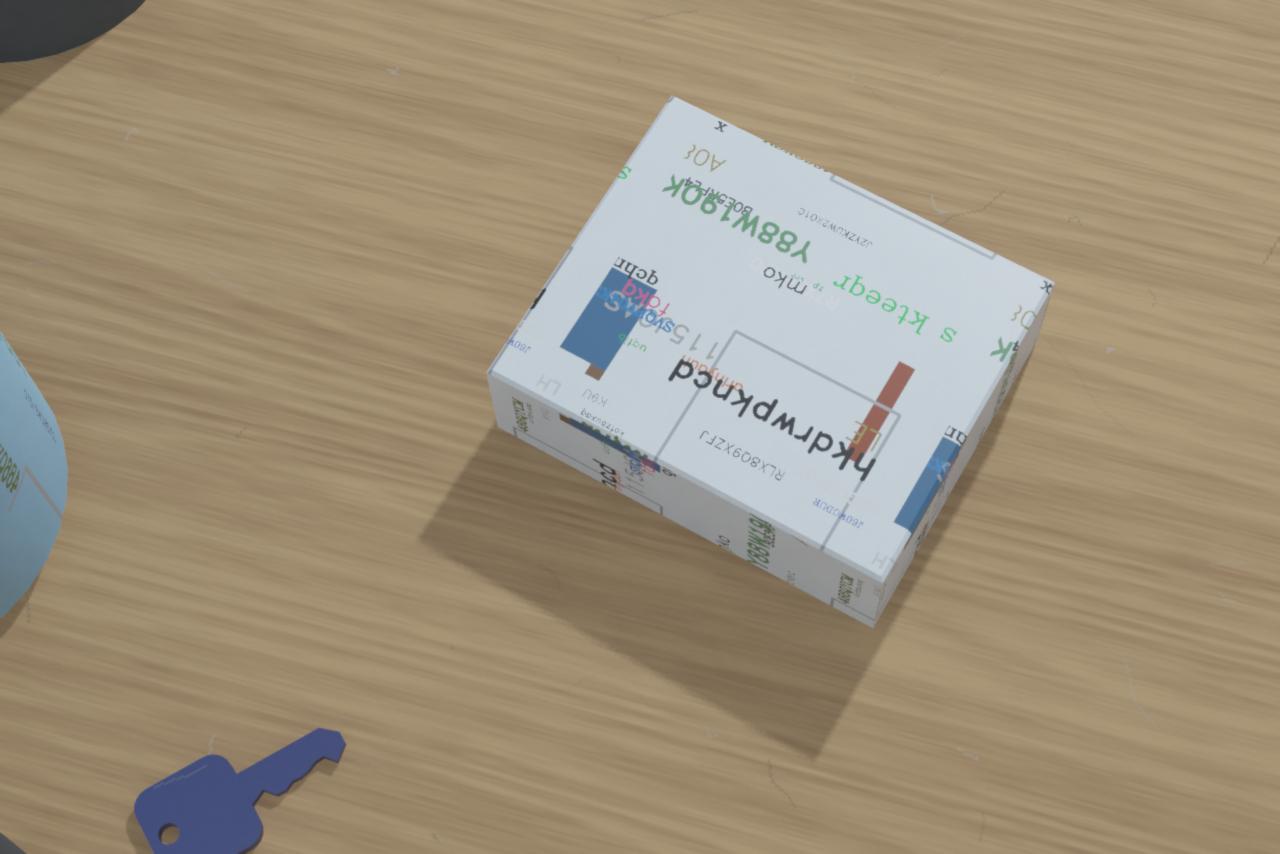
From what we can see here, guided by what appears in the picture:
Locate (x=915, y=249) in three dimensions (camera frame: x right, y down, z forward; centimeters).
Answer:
(5.3, -3.4, 43.9)

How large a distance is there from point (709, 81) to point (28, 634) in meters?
0.182

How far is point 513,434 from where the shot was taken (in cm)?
45.5

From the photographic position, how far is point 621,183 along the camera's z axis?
17.57 inches

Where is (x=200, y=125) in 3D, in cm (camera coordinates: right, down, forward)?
(-9.4, -6.5, 48.6)

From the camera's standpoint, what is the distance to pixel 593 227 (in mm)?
443

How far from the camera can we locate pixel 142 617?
0.443m

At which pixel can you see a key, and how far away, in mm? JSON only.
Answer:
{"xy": [227, 797], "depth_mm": 425}

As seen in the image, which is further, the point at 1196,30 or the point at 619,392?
the point at 1196,30

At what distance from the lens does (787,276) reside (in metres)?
0.437

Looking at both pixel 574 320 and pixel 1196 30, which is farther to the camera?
pixel 1196 30

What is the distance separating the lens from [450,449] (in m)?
0.455

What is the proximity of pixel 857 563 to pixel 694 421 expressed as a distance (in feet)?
0.135

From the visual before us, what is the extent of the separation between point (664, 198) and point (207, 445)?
105 millimetres

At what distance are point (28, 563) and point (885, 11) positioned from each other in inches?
8.45

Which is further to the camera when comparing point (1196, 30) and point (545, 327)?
point (1196, 30)

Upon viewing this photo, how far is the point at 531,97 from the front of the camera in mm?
487

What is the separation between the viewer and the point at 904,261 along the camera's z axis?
43.8 cm
